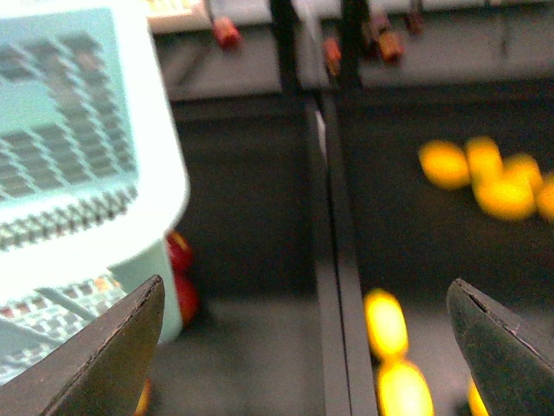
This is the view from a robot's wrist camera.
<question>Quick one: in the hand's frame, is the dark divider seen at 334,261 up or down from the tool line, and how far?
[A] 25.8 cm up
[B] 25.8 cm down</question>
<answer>B</answer>
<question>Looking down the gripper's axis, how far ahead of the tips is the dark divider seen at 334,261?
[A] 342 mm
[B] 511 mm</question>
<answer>A</answer>
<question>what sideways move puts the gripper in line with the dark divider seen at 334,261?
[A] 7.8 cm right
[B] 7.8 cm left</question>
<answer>A</answer>
